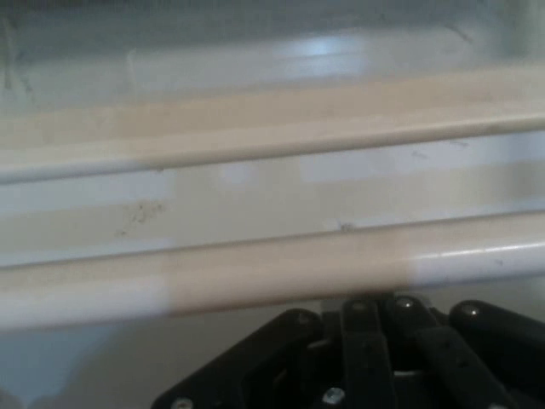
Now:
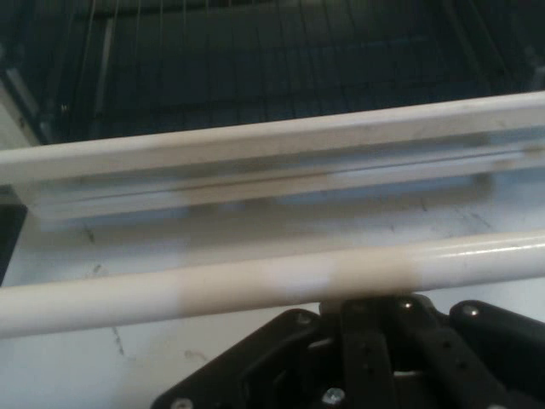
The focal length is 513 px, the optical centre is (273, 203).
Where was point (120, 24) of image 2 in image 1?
out of view
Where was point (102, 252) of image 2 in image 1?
[26, 44]
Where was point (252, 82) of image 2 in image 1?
out of view
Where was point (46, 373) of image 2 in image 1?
out of view
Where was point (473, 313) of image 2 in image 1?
on the gripper
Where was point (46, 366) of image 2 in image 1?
out of view
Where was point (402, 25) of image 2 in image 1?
out of view
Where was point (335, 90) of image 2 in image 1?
out of view
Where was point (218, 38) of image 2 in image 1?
out of view
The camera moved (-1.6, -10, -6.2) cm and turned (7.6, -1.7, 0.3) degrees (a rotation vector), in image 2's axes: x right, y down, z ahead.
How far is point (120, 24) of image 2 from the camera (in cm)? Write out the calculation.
Same point in image 1: out of view, so can't triangulate
Depth ≈ 56.8 cm
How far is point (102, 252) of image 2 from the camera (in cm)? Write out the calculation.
Same point in image 1: (26, 44)
Lens distortion: small
Corrected for the turn = (26, 44) rotated by (-7.6, 1.7, -0.3) degrees = (51, 119)
Disparity in y = 119 − 252 = -133 px
Pixels from centre = 119 − 203 = -84 px
Depth = (focal length × move down − pixels from centre × move ahead) ÷ disparity = (513 × (-10) − (-84) × (-6.2)) ÷ (-133) = (-5130 − 520.8) ÷ (-133) = -5650.8 ÷ (-133) = 42.5 cm
